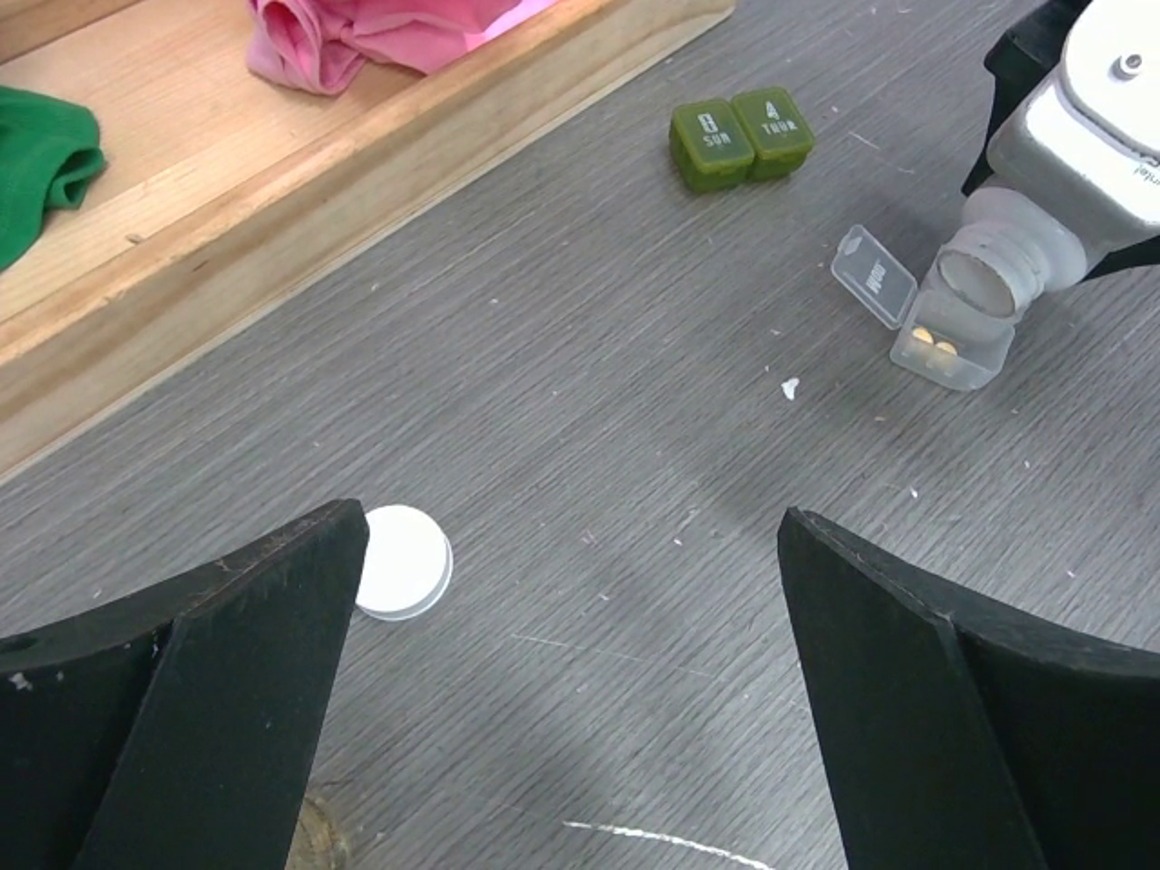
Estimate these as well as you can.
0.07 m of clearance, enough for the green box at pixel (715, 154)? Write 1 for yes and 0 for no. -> 1
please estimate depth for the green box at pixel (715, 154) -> Depth: 0.315 m.
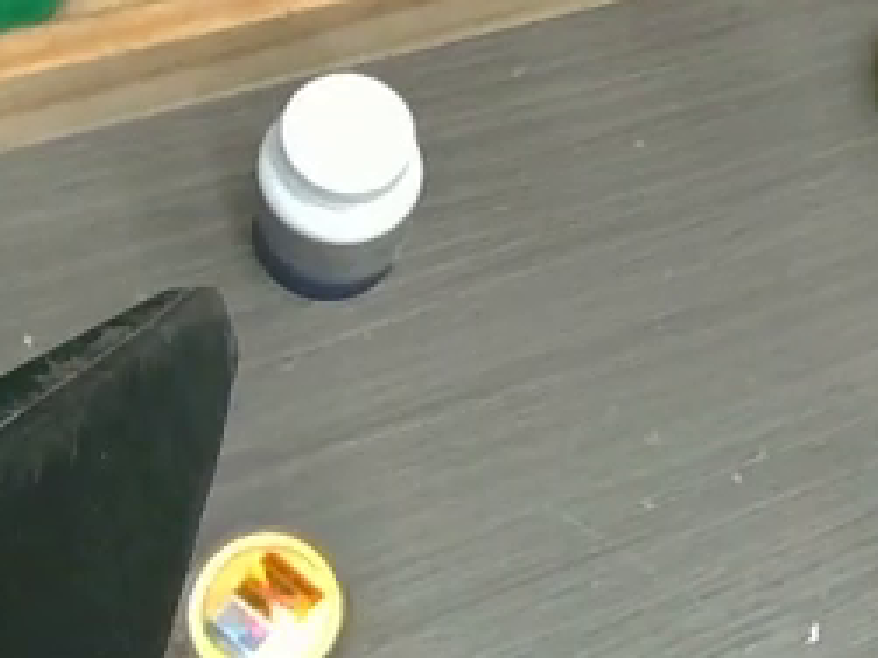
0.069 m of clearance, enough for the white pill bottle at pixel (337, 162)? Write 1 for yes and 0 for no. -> 1
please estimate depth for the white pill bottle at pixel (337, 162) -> Depth: 0.393 m.
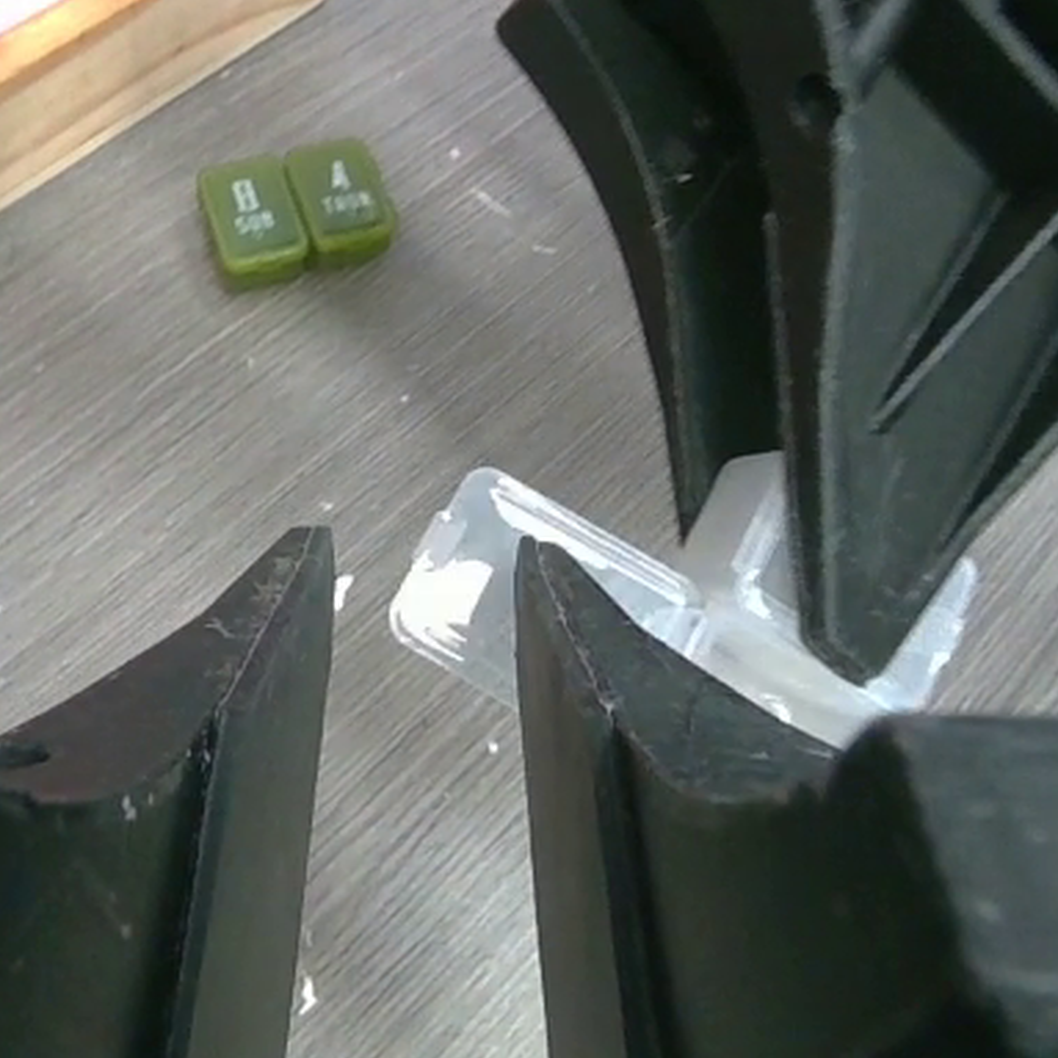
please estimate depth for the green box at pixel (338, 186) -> Depth: 0.353 m.
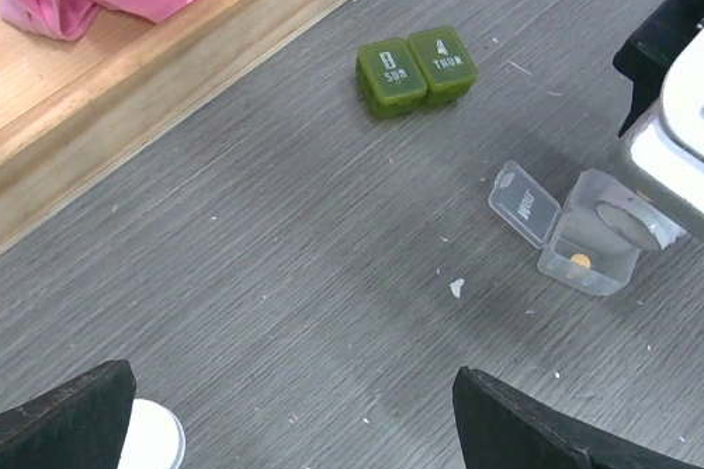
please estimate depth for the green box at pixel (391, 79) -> Depth: 0.294 m.
